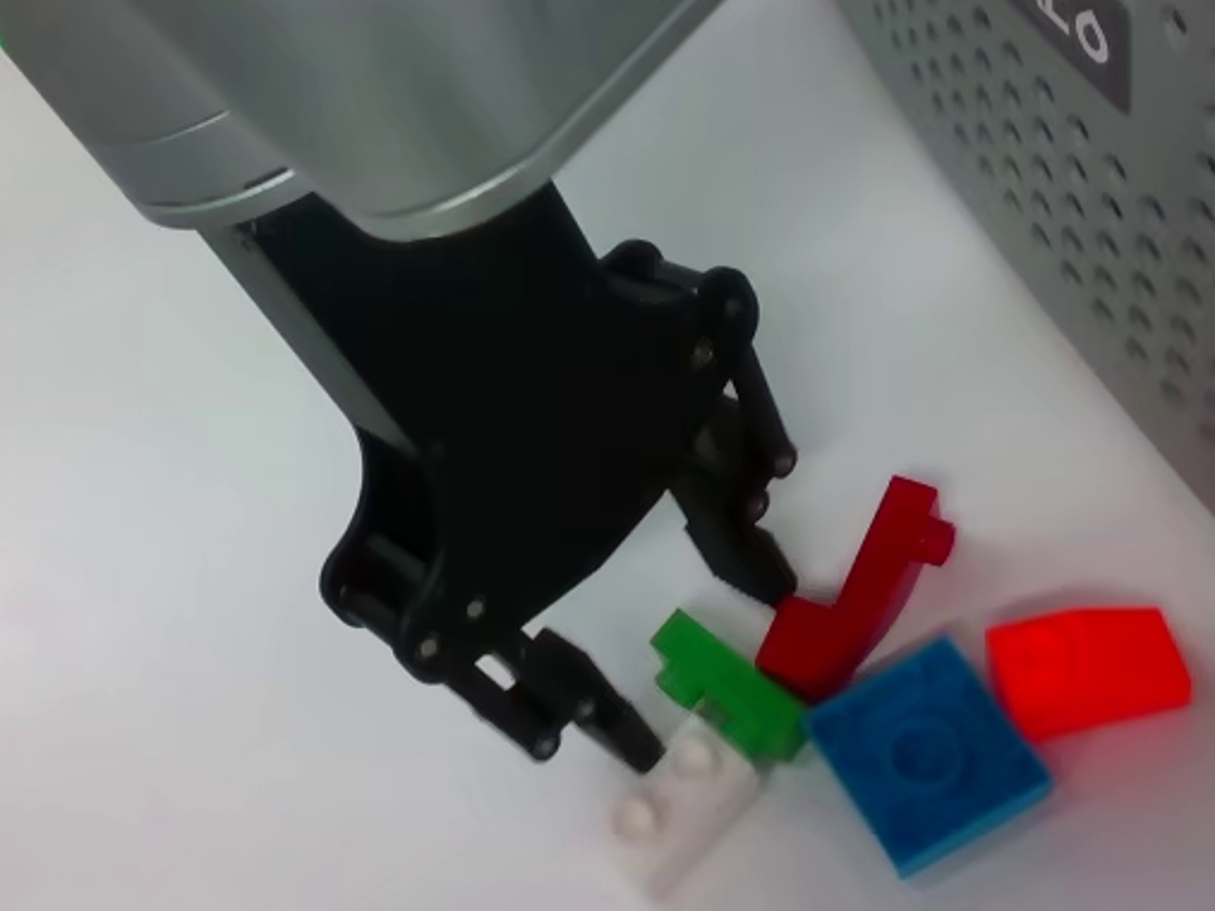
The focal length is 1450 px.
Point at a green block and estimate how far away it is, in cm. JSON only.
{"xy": [729, 682], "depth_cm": 28.0}
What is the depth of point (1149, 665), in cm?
25.8
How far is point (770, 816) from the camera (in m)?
0.28
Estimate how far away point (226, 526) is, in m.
0.35
